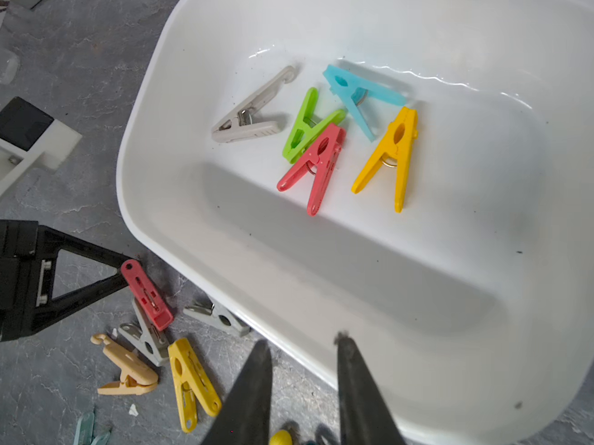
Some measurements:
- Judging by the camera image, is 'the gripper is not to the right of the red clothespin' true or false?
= false
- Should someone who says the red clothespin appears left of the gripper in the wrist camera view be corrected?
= no
